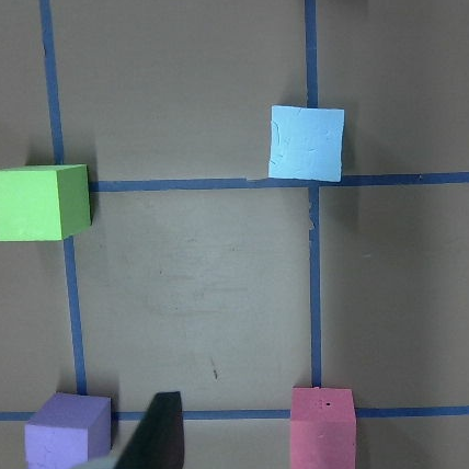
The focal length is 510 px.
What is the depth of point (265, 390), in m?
0.52
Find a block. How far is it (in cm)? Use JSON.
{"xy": [39, 204], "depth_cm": 43.0}
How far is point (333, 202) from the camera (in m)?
0.49
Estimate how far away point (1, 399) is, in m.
0.53
